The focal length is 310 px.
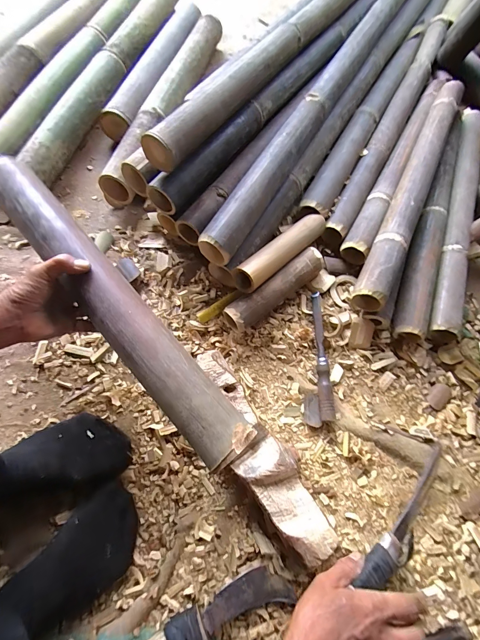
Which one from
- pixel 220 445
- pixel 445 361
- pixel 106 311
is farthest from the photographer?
pixel 445 361

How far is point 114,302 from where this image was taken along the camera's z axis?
0.402m

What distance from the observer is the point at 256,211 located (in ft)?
1.800

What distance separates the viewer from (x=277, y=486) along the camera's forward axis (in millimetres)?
459

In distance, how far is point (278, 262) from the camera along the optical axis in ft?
1.875

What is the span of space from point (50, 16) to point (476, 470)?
53.91 inches

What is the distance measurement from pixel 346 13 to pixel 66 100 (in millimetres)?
736

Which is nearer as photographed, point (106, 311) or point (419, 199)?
point (106, 311)

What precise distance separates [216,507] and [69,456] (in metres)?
0.235

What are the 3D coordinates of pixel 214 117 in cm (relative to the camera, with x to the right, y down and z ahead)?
(-4.3, -35.2, 53.3)

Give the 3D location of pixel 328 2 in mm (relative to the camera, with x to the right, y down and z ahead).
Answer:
(212, -760, 735)

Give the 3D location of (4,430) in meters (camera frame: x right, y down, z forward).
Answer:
(-0.382, 0.177, 0.498)

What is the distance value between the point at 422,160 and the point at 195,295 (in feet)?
1.794

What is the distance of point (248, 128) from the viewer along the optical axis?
0.605 meters

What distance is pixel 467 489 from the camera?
0.499m

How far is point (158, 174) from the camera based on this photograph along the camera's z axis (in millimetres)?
528

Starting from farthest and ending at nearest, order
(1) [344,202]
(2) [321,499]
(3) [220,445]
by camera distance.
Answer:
(1) [344,202], (2) [321,499], (3) [220,445]

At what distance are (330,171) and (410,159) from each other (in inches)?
6.98

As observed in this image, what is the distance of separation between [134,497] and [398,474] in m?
0.428

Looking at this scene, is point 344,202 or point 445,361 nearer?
point 445,361

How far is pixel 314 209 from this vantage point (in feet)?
2.082

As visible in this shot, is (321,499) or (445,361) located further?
(445,361)

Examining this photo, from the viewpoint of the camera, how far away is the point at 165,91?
2.265 ft
